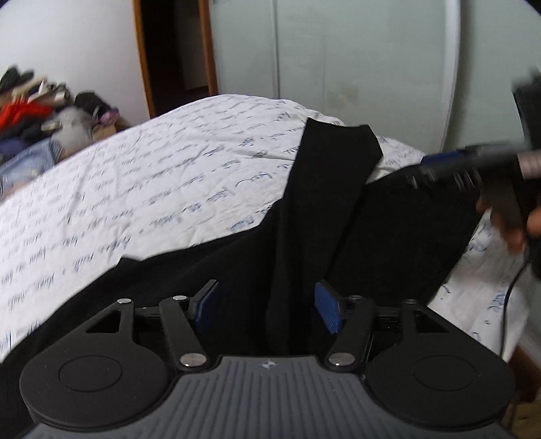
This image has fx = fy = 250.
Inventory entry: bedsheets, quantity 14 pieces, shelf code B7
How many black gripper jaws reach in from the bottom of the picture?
Two
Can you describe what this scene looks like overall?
Dark clothing is spread over a bed with a pale patterned sheet, and a black gripper is in the foreground. More items are piled at the far left, and pale panels stand behind the bed. Part of another dark device and a hand can be seen at the right edge.
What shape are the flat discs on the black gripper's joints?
Round
Now find how far the black pants at (304, 216) is from the bed at (142, 189). Report lengths in centimetres. A rough figure will do. Spell it out.
twenty-six centimetres
Tell me how far into the scene the black pants at (304, 216) sits, measured from the camera. Report lengths in centimetres. A rough figure will do. Spell it out.
twenty-seven centimetres
Please tell me whether point (289, 50) or the bed at (142, 189) is farther from the camera.
point (289, 50)
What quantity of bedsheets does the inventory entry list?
14 pieces
Distance from camera: which is greater, point (463, 143) or point (360, 285)?
point (463, 143)
